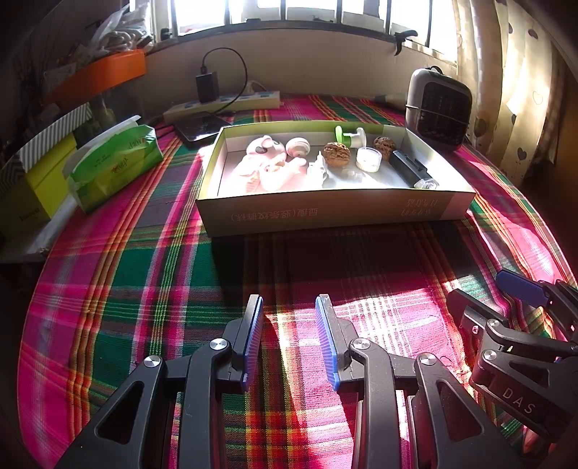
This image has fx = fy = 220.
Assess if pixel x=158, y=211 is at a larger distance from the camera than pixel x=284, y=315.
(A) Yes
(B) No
(A) Yes
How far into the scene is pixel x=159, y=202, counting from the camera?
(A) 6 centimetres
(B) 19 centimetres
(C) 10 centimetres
(B) 19 centimetres
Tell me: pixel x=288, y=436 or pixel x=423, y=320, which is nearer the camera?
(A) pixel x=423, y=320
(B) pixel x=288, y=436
(B) pixel x=288, y=436
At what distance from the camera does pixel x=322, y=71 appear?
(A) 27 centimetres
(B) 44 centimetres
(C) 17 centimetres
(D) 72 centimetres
(B) 44 centimetres
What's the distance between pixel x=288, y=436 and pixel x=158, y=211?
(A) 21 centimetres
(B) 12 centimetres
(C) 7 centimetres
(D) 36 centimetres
(A) 21 centimetres
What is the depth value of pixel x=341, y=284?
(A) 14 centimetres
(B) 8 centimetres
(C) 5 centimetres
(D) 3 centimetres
(A) 14 centimetres
